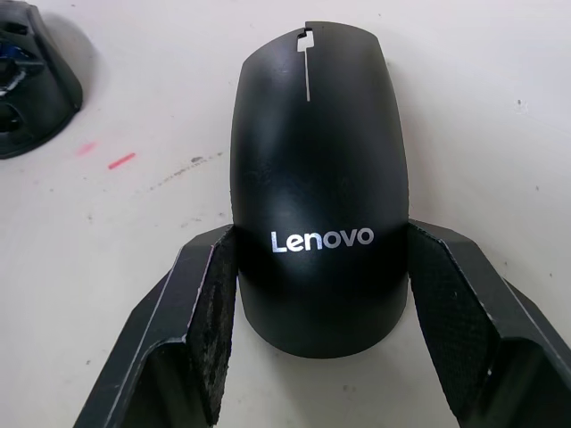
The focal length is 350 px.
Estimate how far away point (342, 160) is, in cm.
9.4
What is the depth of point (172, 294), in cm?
6.2
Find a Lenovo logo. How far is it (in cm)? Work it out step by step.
Location: (296, 242)
Opposite edges: (272, 242), (373, 238)
Span in the image = √((373 - 272)² + (242 - 238)²) = 101 px
True span ≈ 2.6 cm
Depth = focal length · true span / span in the image = 350 · 2.6 / 101 = 9.0 cm
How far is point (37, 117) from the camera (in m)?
0.150
